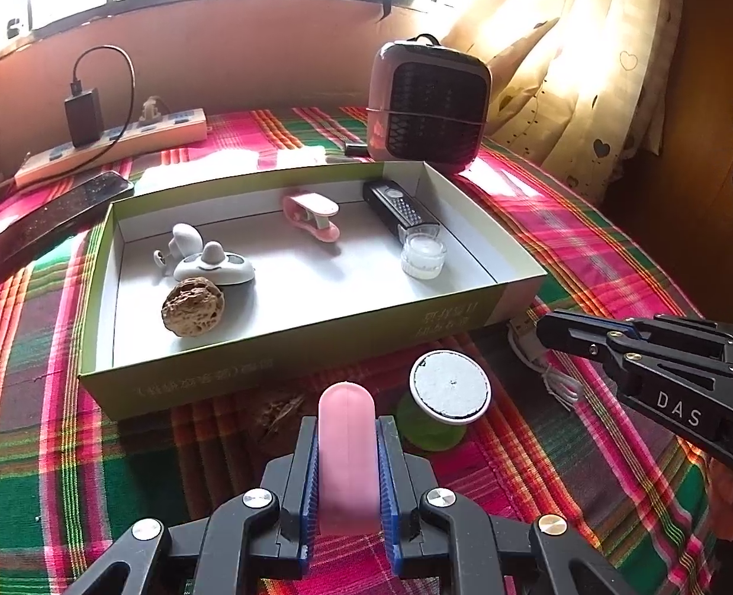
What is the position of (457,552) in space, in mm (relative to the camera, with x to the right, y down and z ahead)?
(19, 49, 57)

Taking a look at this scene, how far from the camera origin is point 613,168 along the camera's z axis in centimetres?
77.4

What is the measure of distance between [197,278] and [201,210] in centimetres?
9.1

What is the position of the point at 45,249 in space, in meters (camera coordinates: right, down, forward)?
(-0.254, -0.048, 0.207)

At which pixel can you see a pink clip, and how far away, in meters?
(346,407), 0.108 meters

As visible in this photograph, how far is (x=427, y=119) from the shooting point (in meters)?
0.313

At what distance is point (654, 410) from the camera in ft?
0.318

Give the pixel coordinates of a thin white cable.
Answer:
(553, 377)

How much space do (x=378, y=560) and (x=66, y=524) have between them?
13.2 centimetres

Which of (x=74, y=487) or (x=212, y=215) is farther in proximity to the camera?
(x=212, y=215)

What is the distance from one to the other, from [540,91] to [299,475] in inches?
34.51

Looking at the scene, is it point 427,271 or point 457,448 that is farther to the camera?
point 427,271

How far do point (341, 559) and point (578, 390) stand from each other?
0.157 metres

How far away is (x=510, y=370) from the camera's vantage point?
0.617ft

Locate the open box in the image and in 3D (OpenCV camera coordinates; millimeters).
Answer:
(287, 371), at (-35, 32, 155)

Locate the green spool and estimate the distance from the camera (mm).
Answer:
[450,386], 137 mm

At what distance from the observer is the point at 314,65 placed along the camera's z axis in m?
0.519

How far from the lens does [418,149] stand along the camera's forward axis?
0.333 metres

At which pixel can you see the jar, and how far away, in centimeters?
(423,253), 22.1 centimeters

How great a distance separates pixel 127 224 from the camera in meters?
0.208

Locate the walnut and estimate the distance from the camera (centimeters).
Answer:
(192, 307), 15.1 centimeters

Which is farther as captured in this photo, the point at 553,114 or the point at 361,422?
the point at 553,114

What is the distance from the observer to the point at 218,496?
119 millimetres
